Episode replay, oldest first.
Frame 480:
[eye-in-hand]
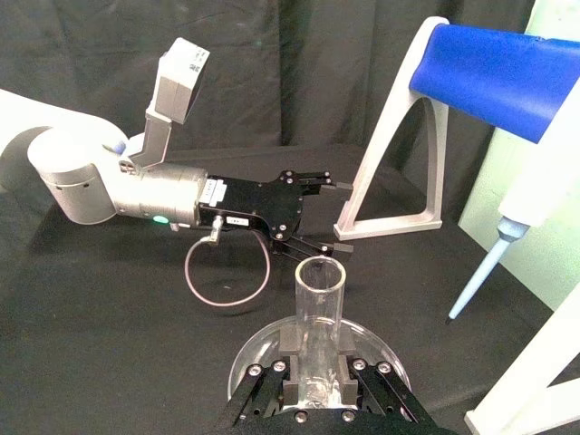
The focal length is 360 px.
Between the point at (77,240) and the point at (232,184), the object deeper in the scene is the point at (77,240).
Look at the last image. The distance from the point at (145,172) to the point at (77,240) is 21.8 cm.
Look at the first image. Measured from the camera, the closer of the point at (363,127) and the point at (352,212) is the point at (352,212).
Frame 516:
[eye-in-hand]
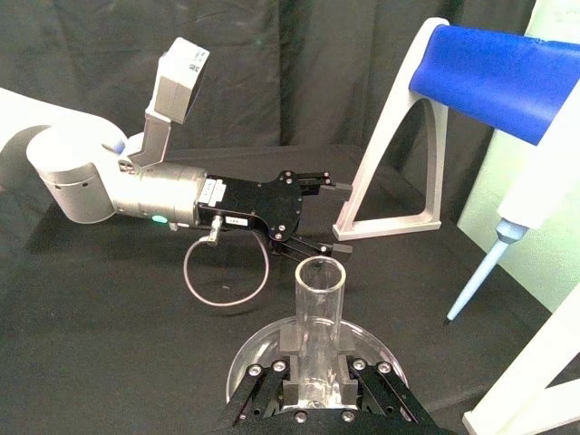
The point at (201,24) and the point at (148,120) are 47.0 cm apart.
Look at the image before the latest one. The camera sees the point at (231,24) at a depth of 64.2 cm.
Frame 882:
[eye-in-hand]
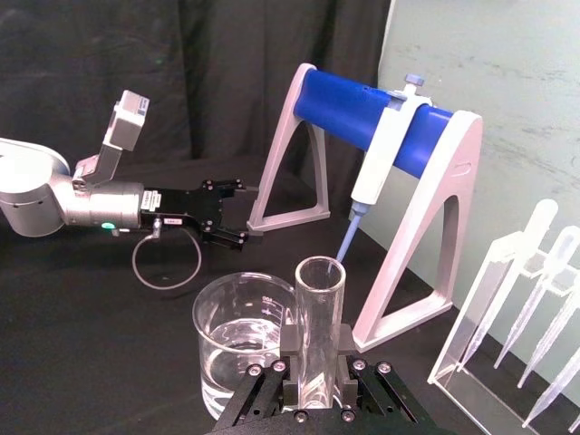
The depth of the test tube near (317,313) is 12.7 cm.
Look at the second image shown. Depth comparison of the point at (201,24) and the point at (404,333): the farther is the point at (201,24).
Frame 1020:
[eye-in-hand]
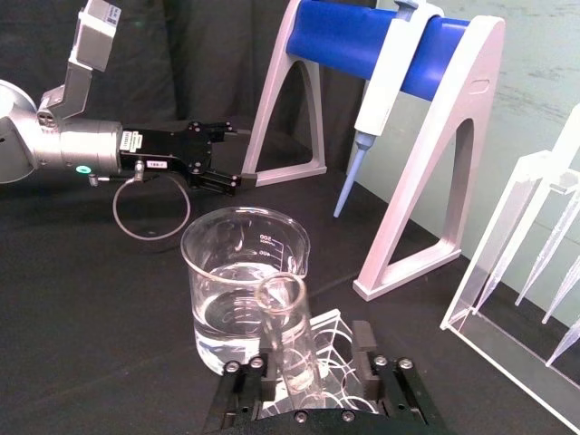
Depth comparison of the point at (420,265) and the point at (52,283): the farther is the point at (420,265).
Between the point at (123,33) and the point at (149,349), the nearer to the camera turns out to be the point at (149,349).
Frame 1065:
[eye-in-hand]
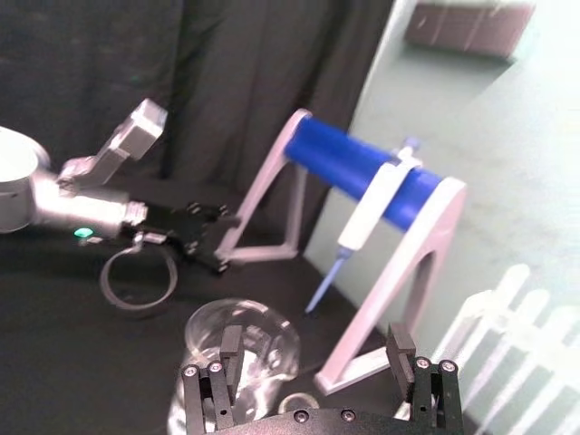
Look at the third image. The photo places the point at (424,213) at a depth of 34.4 cm.
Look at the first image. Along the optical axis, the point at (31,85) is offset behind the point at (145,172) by 32.9 cm.
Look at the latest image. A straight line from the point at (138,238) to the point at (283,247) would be 33.8 cm long.
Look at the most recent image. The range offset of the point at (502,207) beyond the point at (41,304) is 29.0 cm.
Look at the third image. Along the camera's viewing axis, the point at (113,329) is 41.4 cm out.
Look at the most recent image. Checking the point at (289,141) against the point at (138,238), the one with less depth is the point at (138,238).
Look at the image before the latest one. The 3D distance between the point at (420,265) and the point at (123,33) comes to 68.6 cm.
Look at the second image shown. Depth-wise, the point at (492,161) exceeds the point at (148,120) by 55.3 cm.
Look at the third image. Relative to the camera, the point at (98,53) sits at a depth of 69.1 cm.
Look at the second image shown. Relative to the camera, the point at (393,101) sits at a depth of 41.0 cm.
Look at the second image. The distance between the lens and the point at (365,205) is 59.2 cm.
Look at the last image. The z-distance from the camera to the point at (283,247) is 70.1 cm.
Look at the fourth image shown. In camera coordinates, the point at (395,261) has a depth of 46.1 cm.
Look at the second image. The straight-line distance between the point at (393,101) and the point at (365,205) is 21.4 cm.
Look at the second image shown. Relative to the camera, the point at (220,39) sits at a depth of 65.3 cm.
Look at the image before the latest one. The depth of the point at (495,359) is 33.2 cm.
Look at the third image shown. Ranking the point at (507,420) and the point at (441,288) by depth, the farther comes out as the point at (441,288).
